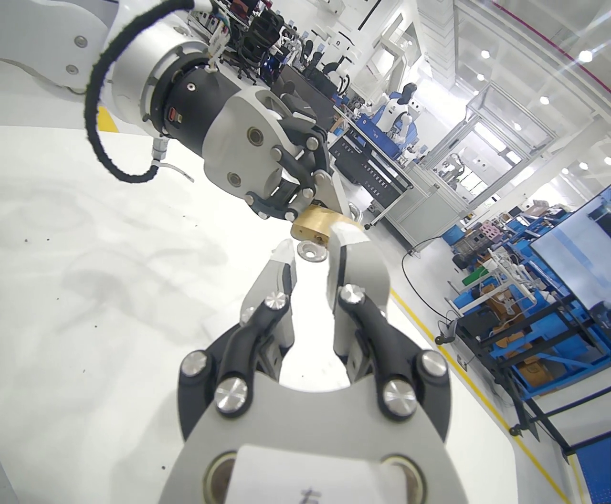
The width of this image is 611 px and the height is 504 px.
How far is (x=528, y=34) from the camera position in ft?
10.790

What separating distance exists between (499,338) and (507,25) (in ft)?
16.997

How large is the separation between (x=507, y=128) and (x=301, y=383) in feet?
12.003

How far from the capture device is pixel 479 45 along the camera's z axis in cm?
440.7

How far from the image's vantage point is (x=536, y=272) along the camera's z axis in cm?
278.8

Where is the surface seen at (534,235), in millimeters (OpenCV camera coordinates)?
(3853, -93, 3637)

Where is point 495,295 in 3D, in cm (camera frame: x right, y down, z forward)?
(228.0, 66.7, 265.8)

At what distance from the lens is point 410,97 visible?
10.895ft

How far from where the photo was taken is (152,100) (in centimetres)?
17.1

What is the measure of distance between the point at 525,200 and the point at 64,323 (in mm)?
6769

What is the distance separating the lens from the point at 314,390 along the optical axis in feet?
0.987

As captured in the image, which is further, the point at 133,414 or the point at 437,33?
the point at 437,33

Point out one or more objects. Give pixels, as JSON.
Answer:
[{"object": "key", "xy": [309, 250]}, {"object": "lock", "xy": [314, 225]}]

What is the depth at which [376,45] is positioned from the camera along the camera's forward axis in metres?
5.357

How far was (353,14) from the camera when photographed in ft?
17.355

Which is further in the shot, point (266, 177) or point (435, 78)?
point (435, 78)

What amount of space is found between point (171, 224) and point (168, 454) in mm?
281
